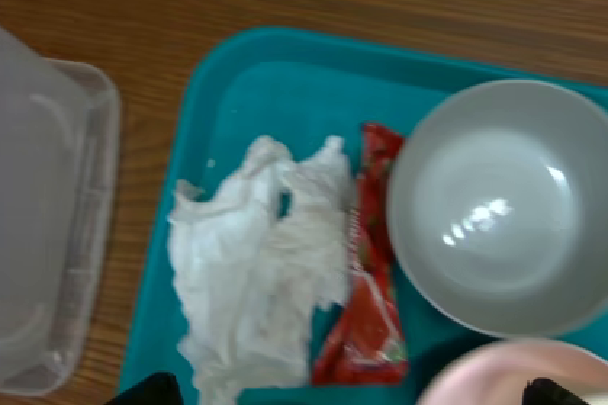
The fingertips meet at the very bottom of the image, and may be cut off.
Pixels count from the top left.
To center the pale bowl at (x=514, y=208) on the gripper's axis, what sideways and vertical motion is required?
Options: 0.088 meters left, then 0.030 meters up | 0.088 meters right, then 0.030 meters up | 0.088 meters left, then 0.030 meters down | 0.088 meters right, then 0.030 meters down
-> 0.088 meters right, then 0.030 meters down
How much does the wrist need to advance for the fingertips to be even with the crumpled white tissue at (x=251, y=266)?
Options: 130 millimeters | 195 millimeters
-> 130 millimeters
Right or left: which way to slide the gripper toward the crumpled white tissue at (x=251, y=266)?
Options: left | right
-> left
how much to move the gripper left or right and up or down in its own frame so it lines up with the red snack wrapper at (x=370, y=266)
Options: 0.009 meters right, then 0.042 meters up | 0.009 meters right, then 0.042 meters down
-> 0.009 meters right, then 0.042 meters down
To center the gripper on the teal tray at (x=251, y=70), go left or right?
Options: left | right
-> left
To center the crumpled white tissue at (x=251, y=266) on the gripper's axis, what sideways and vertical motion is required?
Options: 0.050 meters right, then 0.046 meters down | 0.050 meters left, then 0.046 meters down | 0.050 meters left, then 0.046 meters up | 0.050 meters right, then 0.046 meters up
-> 0.050 meters left, then 0.046 meters down
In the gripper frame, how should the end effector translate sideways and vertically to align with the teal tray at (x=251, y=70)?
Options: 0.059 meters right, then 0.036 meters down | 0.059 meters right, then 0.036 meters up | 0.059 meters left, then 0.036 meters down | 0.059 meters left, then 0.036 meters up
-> 0.059 meters left, then 0.036 meters up
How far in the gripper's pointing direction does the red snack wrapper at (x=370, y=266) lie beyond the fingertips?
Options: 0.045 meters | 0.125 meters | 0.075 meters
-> 0.125 meters
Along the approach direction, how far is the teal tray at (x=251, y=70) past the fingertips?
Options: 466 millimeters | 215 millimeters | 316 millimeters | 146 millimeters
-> 215 millimeters
